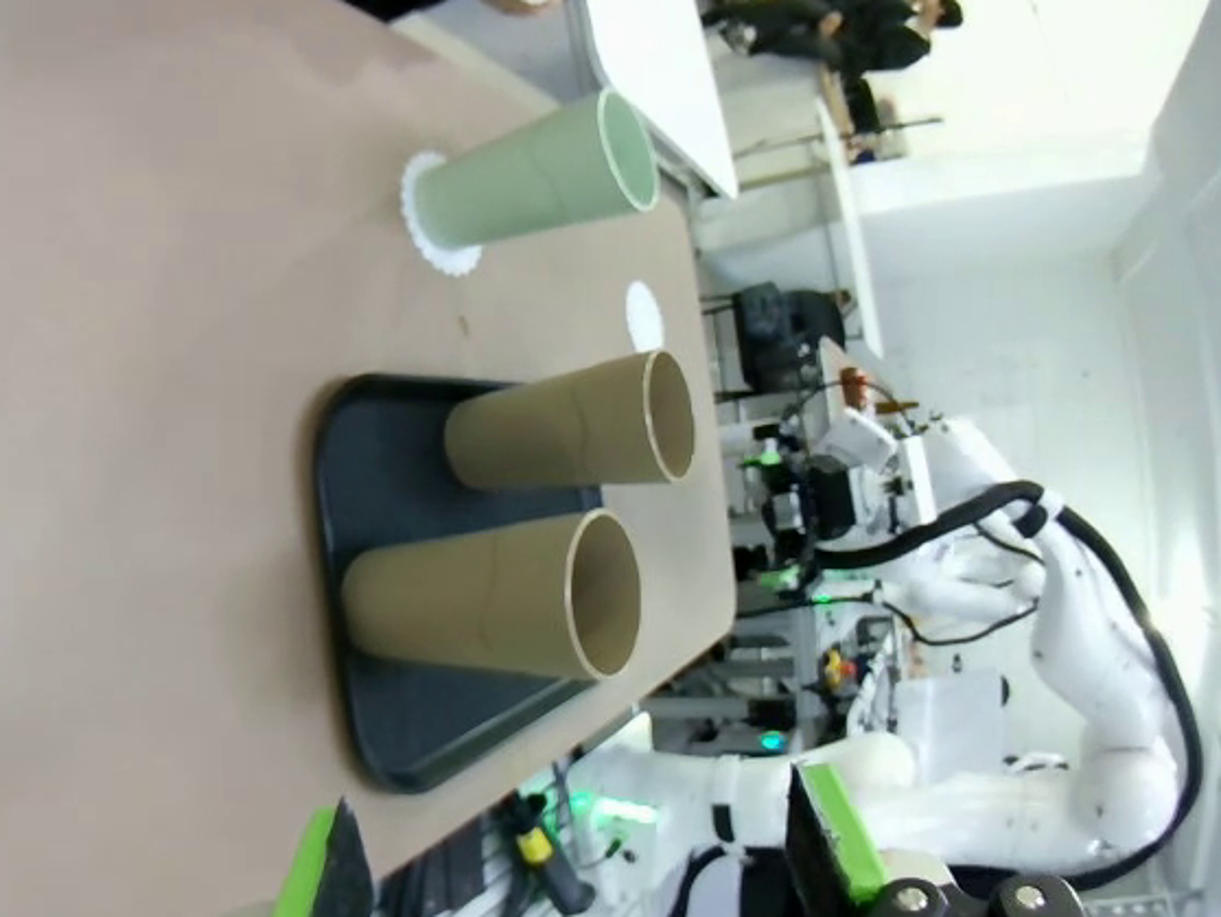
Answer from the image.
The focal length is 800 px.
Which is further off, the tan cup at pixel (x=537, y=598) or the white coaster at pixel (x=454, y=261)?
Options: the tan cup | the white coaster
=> the white coaster
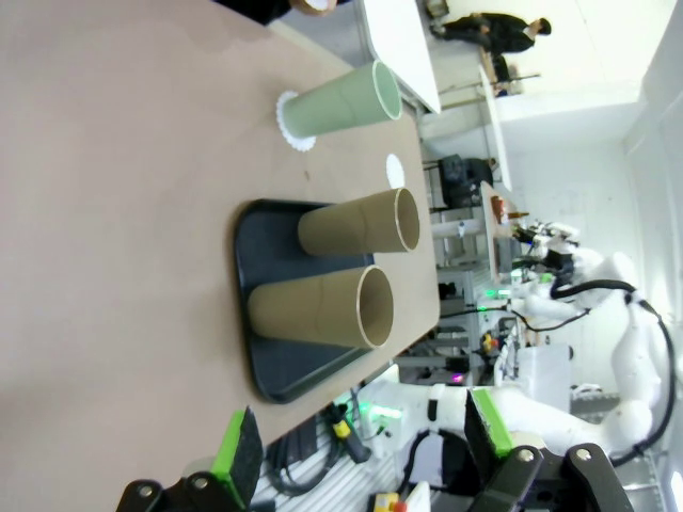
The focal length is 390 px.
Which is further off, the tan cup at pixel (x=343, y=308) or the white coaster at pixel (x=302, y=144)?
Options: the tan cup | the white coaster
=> the white coaster
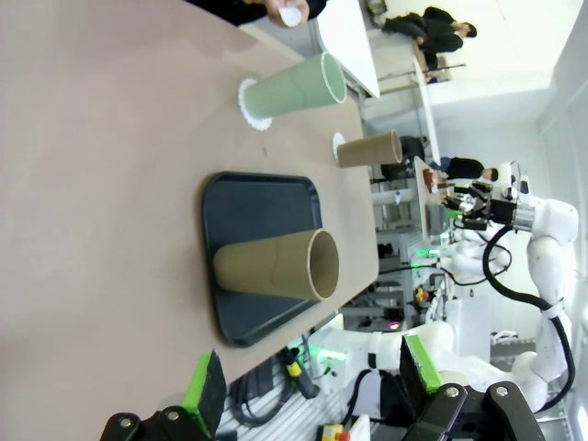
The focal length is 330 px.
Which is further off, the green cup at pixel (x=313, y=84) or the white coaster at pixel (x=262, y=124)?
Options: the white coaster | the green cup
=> the white coaster
